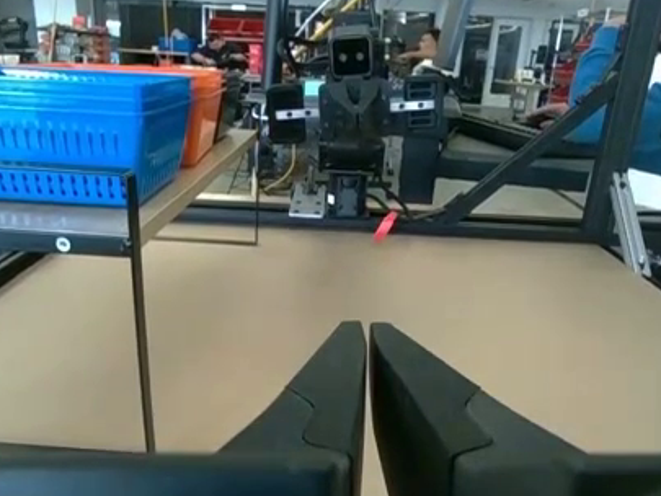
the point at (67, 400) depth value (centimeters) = 33.5
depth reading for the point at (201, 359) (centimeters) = 38.8
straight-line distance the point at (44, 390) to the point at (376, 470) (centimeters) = 22.0
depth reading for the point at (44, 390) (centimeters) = 34.0
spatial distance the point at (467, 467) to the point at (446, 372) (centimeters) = 2.6
